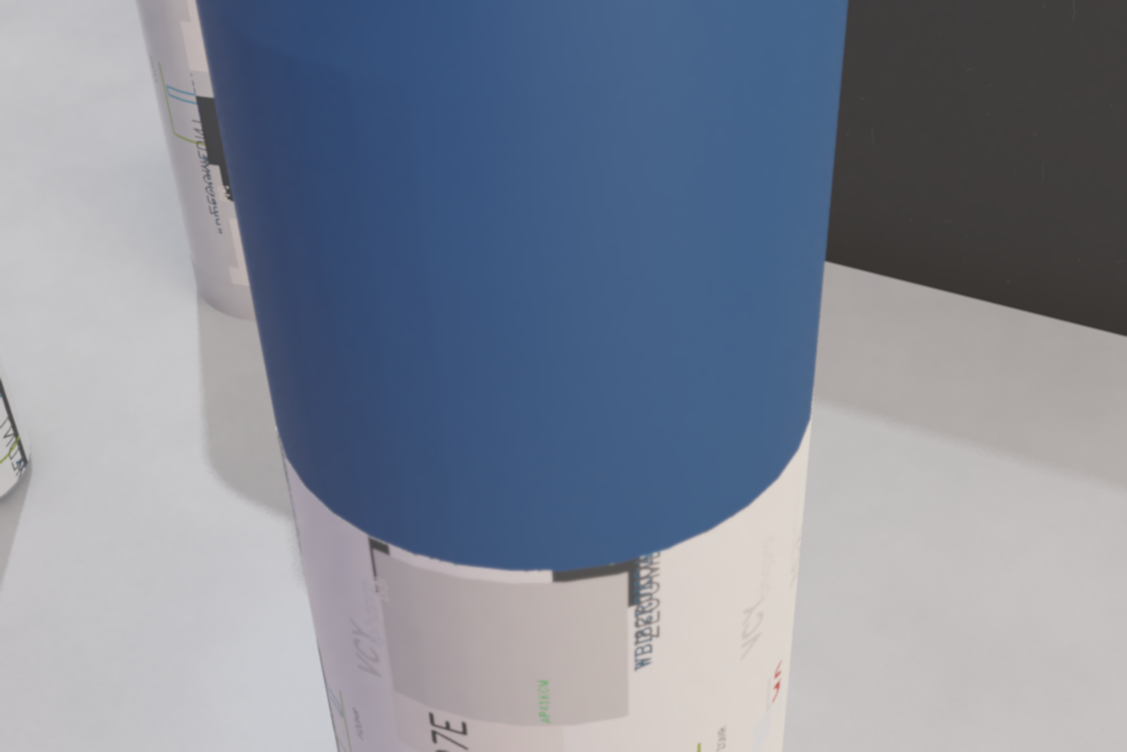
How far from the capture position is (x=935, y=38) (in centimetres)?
48.6

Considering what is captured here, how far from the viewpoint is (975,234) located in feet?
1.703

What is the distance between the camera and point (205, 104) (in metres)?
0.485

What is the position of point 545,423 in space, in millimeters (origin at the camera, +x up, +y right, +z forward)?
(-6, -2, 206)

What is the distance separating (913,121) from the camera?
50.6 cm

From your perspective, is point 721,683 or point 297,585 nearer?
point 721,683

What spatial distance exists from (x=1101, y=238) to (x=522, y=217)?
0.359 meters

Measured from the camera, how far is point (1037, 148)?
1.610 ft

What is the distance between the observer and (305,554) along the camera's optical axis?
10.06 inches

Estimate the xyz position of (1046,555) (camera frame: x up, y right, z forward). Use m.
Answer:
(-0.050, 0.135, 0.438)

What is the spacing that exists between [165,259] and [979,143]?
287 mm

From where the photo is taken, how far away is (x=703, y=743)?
0.851 feet

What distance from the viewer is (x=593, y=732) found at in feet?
0.809

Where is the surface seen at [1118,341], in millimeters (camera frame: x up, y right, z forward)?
(11, 182, 513)

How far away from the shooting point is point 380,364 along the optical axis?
206 millimetres

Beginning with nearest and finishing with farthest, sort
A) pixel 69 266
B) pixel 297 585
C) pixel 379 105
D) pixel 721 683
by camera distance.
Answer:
pixel 379 105 < pixel 721 683 < pixel 297 585 < pixel 69 266

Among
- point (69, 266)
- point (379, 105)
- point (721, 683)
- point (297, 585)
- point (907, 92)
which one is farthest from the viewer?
point (69, 266)

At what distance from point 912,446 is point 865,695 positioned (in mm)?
100

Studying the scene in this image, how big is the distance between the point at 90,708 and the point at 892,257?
0.300 metres

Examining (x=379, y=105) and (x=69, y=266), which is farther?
(x=69, y=266)

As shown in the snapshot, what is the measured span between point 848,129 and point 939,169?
1.29 inches

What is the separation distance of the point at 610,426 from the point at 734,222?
0.032m
